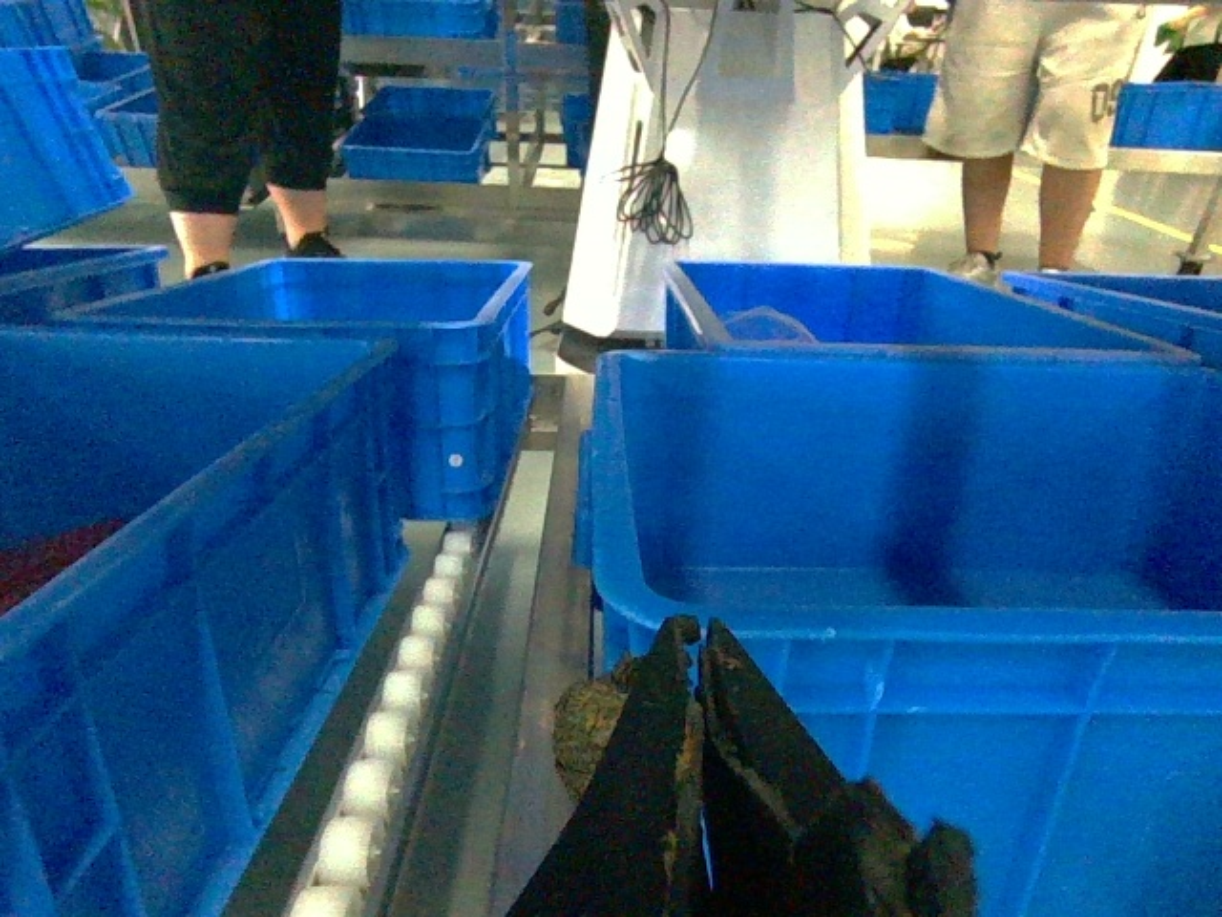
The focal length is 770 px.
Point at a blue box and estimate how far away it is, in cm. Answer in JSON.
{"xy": [961, 554], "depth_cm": 56.9}
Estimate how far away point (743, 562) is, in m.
0.57
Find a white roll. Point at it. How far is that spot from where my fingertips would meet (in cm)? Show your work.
Where the fingertips would meet: at (697, 651), depth ≈ 10.0 cm
White roll: at (350, 849), depth ≈ 34.2 cm
Ahead = object depth − fingertip depth = 34.2 − 10.0 = 24.2 cm
Right of the fingertips ≈ -13.3 cm
Down from the fingertips ≈ 14.3 cm
Straight-line distance = √(ahead² + right² + down²) = √(24.2² + (-13.3)² + 14.3²) = 31.1 cm
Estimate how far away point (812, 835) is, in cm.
6.6
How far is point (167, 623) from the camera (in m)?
0.26
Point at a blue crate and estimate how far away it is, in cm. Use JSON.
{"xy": [176, 669], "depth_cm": 27.0}
